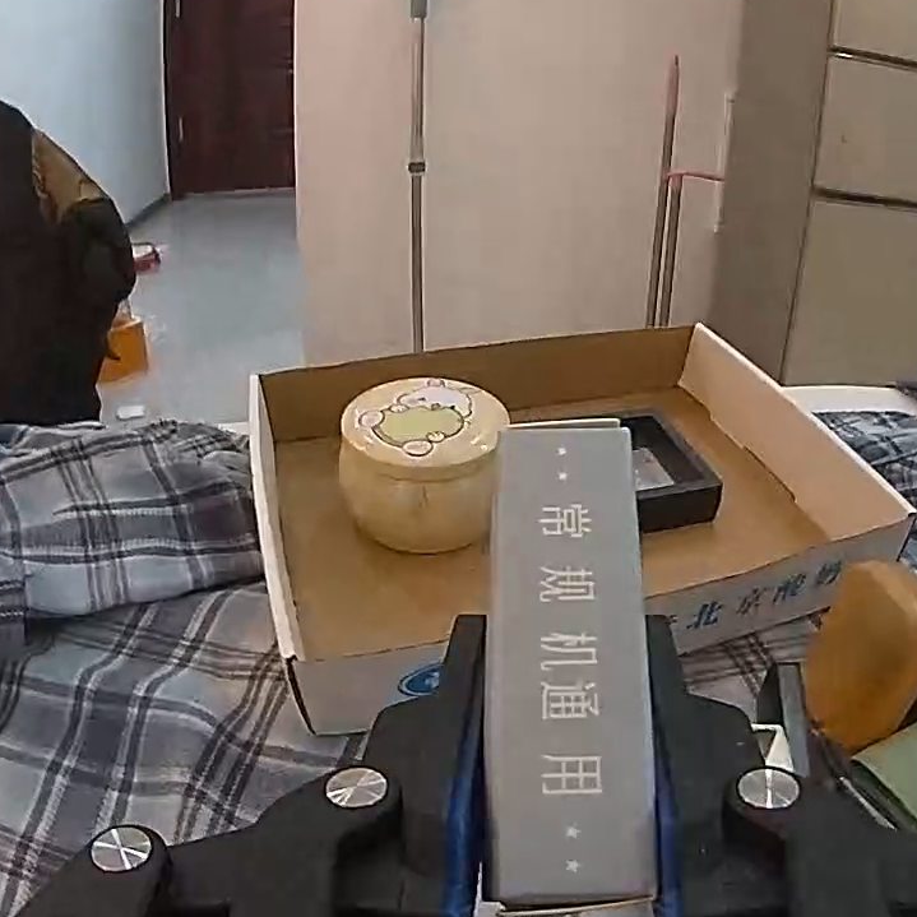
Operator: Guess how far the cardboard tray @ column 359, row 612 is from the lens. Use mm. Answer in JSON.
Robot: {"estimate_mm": 282}
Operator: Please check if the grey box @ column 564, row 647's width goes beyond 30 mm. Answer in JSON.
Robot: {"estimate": false}
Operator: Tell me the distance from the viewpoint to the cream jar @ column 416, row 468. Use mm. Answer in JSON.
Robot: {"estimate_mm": 289}
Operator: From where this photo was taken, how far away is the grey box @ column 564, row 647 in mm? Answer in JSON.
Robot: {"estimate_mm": 91}
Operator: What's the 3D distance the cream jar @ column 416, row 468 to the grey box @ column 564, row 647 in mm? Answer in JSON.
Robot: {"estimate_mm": 206}
